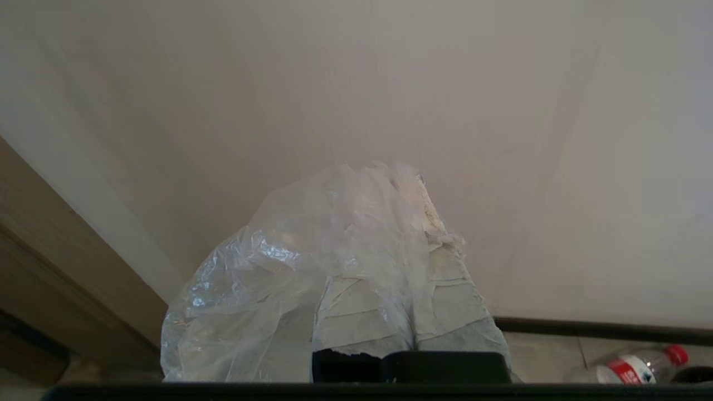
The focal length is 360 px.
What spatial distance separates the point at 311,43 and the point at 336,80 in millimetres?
47

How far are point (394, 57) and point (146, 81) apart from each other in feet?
0.989

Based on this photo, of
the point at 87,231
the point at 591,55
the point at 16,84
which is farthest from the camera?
the point at 87,231

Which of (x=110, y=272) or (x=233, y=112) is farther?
(x=110, y=272)

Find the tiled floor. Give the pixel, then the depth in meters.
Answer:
[546,351], 0.701 meters

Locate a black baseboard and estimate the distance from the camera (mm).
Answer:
(601, 329), 718 mm

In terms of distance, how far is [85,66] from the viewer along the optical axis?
432 millimetres

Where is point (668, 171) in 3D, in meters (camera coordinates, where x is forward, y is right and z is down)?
(0.440, 0.384, -0.037)

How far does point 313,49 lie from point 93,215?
43.0cm

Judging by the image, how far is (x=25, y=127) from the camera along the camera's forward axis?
454 mm

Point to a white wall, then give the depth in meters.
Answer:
(390, 83), 0.399 meters

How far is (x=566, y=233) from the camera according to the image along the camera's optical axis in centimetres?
53.5

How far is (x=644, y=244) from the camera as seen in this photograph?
0.538m

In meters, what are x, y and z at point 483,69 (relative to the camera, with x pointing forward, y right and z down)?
(0.375, 0.132, -0.138)

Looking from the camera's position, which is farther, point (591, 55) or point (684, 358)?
point (684, 358)

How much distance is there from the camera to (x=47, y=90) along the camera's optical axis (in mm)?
465

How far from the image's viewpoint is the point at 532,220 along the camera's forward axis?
0.522 meters

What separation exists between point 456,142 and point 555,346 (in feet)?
1.703

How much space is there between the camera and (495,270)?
620mm

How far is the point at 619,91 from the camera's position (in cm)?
37.3
